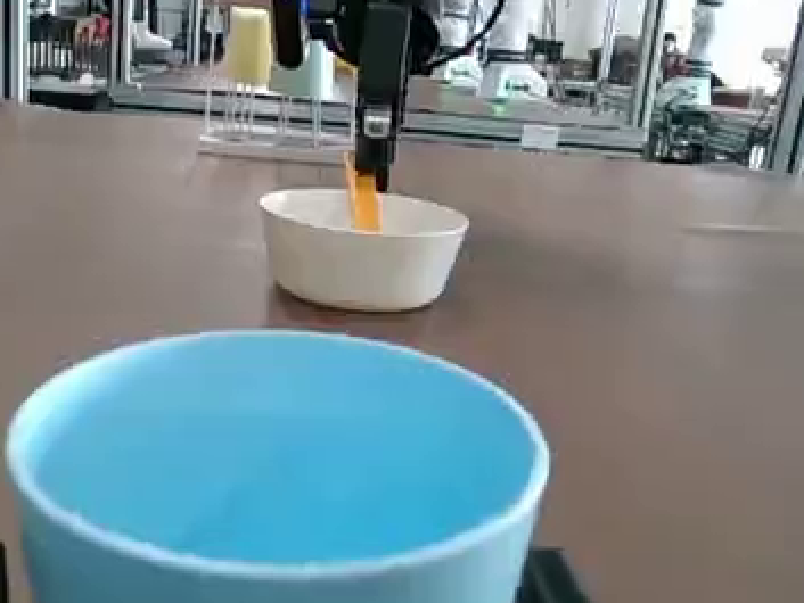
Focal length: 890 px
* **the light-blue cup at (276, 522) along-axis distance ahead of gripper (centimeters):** 0.9
